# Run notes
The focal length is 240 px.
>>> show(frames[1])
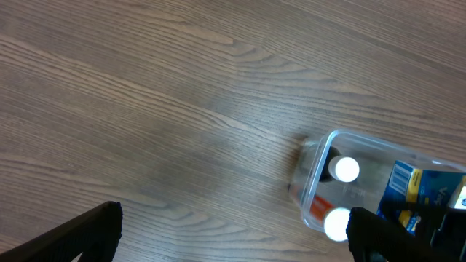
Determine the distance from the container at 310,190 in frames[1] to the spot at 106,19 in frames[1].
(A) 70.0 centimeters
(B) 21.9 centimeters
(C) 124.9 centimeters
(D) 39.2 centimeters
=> D
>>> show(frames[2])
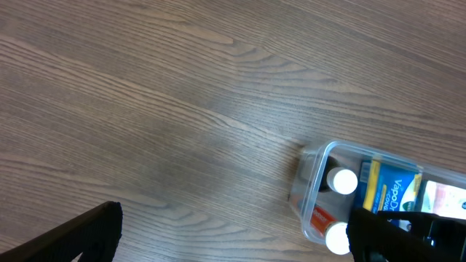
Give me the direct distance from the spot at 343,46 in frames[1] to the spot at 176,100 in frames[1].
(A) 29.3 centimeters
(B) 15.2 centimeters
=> A
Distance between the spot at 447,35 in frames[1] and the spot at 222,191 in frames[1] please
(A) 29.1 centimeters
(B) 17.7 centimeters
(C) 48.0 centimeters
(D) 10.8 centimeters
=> C
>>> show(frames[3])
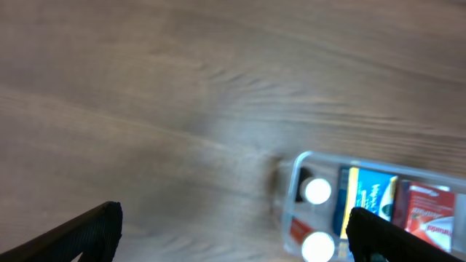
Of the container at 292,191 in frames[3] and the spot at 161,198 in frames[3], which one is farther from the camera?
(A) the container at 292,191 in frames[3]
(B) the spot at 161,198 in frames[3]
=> B
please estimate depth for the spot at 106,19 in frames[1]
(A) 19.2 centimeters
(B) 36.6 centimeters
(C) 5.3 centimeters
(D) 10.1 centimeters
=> B
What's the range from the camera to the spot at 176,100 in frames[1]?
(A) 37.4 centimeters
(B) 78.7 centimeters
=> A
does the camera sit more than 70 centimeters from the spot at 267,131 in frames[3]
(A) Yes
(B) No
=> B
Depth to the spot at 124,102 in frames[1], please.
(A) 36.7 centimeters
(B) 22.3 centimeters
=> A
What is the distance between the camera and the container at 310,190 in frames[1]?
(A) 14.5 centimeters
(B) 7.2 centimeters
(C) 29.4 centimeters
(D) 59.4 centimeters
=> C
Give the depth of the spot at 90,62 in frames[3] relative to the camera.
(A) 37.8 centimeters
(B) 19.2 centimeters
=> A
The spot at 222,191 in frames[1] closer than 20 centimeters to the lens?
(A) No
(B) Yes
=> A
